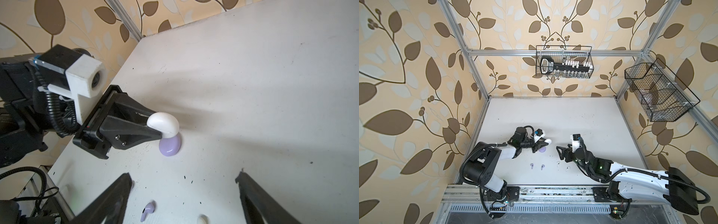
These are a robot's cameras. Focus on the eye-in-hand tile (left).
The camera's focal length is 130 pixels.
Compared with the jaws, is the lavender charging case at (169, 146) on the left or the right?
Easy: left.
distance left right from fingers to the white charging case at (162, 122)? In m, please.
0.028m left, approximately.
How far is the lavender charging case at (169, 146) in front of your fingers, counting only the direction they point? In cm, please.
13.8cm from the fingertips.
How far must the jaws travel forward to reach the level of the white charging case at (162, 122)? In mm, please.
91mm or so.
